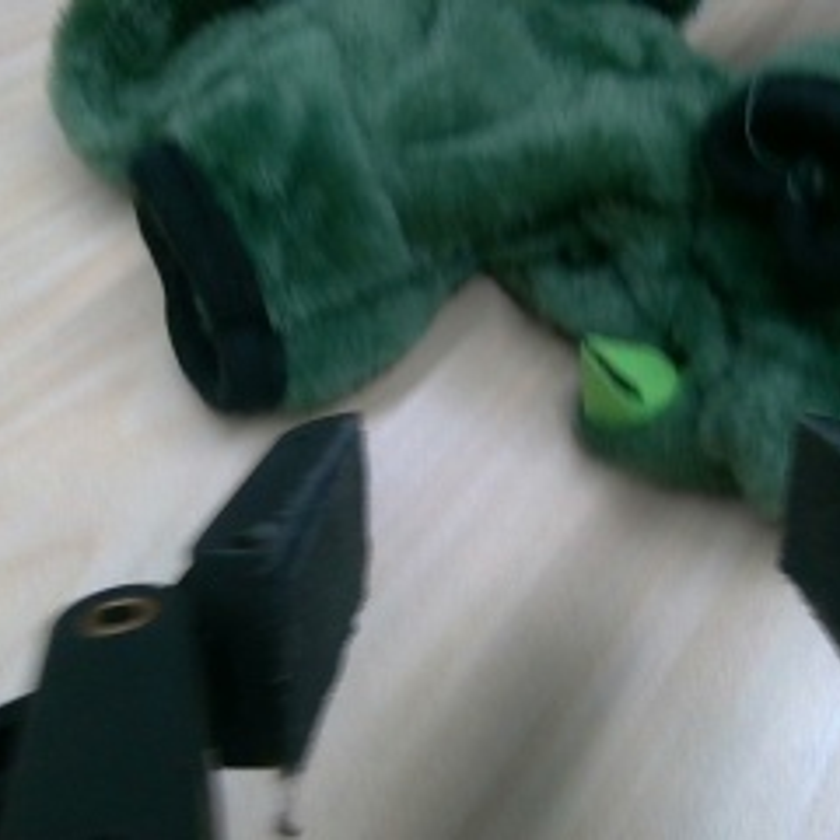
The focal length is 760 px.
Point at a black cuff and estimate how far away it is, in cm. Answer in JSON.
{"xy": [208, 299], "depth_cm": 13.9}
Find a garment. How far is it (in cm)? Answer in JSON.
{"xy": [610, 211], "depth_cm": 15.4}
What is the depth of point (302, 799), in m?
0.122
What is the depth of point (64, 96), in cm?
16.9
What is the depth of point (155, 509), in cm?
14.4
